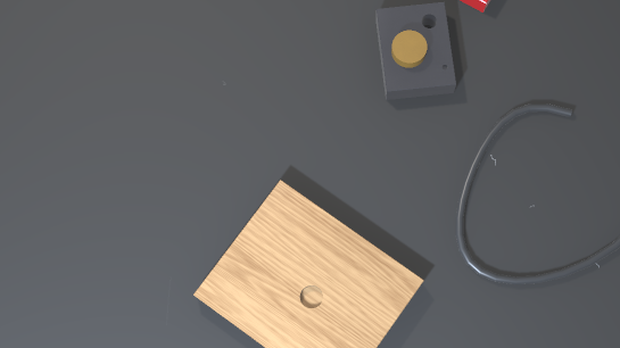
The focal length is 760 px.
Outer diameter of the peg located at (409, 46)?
About 2.9 cm

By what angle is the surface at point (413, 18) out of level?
About 0 deg

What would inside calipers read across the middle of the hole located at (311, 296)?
About 1.8 cm

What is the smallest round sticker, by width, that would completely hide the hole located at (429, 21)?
About 1.3 cm

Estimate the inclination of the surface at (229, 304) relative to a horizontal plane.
About 0 deg

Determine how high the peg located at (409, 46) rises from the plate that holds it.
About 0.9 cm

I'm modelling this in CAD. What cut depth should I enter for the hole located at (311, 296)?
About 0.5 cm

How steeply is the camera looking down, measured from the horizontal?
About 74 deg

